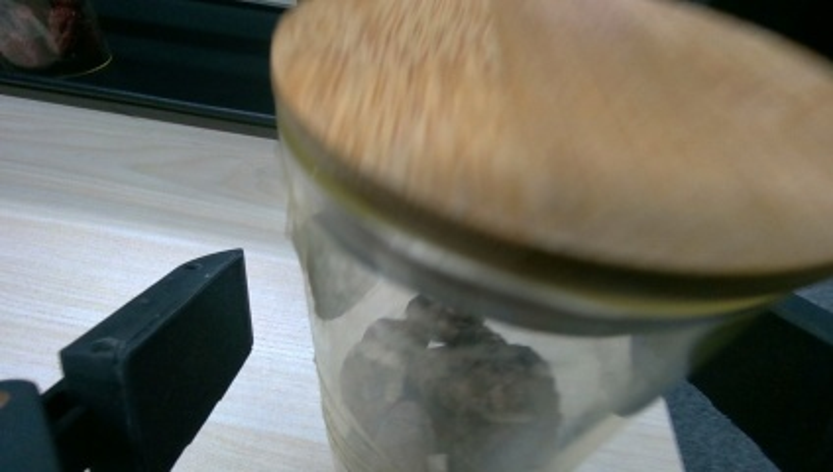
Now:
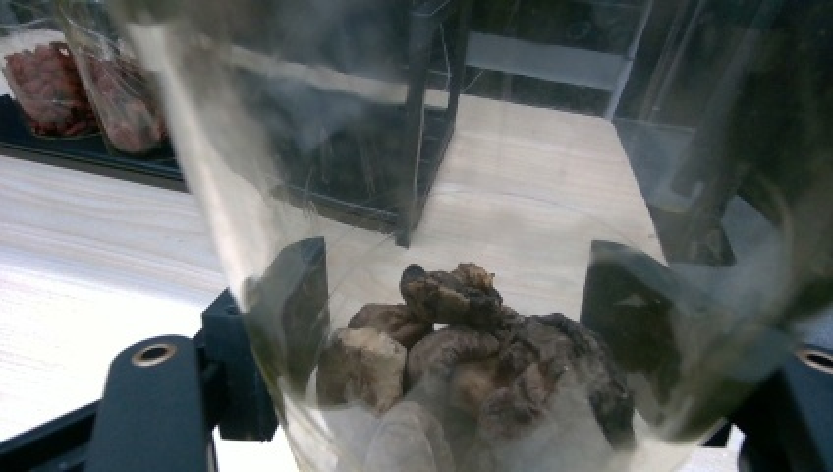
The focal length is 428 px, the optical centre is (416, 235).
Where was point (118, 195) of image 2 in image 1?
[22, 115]
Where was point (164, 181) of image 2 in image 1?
[71, 100]
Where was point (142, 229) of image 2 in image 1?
[50, 148]
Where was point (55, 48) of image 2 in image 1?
out of view
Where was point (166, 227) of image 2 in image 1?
[75, 145]
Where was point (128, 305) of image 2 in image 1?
[37, 220]
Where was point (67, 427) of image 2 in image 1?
on the gripper
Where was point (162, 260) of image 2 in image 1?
[72, 177]
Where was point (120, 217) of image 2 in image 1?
[25, 137]
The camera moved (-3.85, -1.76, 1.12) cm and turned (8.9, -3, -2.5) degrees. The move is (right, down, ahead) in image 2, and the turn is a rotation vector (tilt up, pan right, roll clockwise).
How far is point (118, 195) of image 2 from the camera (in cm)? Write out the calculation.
In image 1: (22, 115)
Lens distortion: small
Corrected for the turn = (22, 115) rotated by (-8.9, 3, 2.5) degrees = (77, 173)
Disparity in x = 77 − 118 = -41 px
Pixels from centre = 77 − 416 = -339 px
Depth = (focal length × move right − pixels from centre × move ahead) / disparity = (428 × (-3.85) − (-339) × 1.12) / (-41) = (-1647.8 − (-379.68)) / (-41) = -1268.12 / (-41) = 30.9 cm
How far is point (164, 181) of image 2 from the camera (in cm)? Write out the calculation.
In image 1: (71, 100)
Lens distortion: small
Corrected for the turn = (71, 100) rotated by (-8.9, 3, 2.5) degrees = (122, 161)
Disparity in x = 122 − 164 = -42 px
Pixels from centre = 122 − 416 = -294 px
Depth = (focal length × move right − pixels from centre × move ahead) / disparity = (428 × (-3.85) − (-294) × 1.12) / (-42) = (-1647.8 − (-329.28)) / (-42) = -1318.52 / (-42) = 31.4 cm
